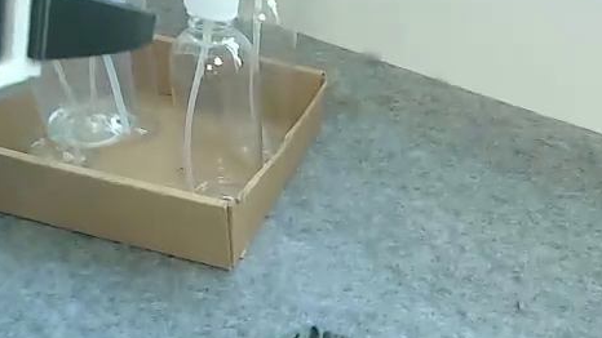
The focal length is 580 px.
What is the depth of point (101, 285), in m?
0.269
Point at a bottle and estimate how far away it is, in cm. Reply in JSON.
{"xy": [213, 65], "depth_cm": 25.9}
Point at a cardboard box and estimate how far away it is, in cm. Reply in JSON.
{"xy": [131, 203], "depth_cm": 26.9}
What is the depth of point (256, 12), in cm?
29.7
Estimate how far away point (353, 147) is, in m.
0.381
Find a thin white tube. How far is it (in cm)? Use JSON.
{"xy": [110, 69], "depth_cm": 33.6}
